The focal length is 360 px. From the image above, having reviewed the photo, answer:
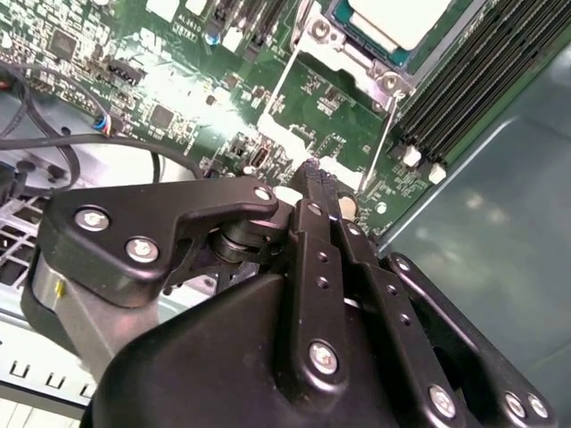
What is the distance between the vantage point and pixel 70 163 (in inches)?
7.84

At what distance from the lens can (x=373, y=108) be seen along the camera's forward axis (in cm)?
20.0

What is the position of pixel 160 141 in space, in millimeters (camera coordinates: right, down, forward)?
(-74, -42, 210)

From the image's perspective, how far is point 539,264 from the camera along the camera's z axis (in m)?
0.15

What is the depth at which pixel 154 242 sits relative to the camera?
7.4 cm

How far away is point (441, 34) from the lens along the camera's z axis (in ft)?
0.59

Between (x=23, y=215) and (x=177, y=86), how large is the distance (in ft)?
0.38

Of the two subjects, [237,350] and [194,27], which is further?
[194,27]

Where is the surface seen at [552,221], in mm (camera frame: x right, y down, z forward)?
(115, 4, 149)

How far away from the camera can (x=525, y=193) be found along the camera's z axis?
168 mm

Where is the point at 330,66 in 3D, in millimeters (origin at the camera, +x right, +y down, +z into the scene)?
(23, -72, 175)

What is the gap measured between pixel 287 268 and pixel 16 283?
153 mm

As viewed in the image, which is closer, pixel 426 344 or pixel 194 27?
pixel 426 344

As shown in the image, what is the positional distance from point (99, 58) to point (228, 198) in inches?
5.47

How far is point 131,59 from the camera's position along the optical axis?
0.609 ft

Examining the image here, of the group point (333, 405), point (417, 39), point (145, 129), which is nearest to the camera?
point (333, 405)

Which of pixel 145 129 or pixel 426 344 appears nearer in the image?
pixel 426 344

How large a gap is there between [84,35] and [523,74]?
0.23m

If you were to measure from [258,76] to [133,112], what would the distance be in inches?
2.93

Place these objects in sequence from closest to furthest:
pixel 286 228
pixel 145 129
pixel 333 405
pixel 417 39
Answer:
pixel 333 405
pixel 286 228
pixel 417 39
pixel 145 129

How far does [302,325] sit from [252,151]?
0.15 meters

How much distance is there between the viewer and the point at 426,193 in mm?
228

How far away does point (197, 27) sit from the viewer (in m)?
0.18
